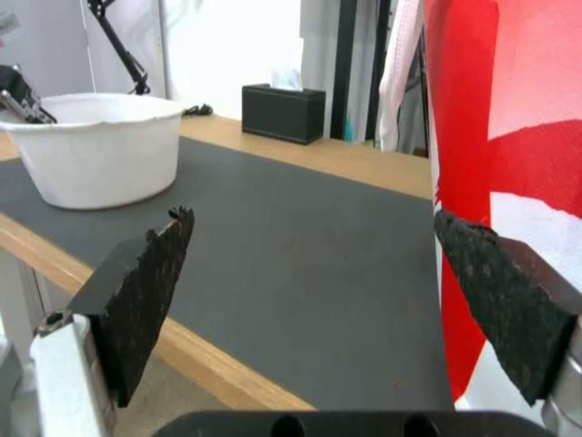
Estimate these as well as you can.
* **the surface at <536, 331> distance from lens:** 8.0 centimetres
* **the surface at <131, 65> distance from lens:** 87.3 centimetres
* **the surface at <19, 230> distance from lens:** 37.1 centimetres
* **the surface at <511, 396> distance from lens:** 14.4 centimetres
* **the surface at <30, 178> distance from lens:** 48.4 centimetres
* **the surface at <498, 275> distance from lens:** 9.3 centimetres
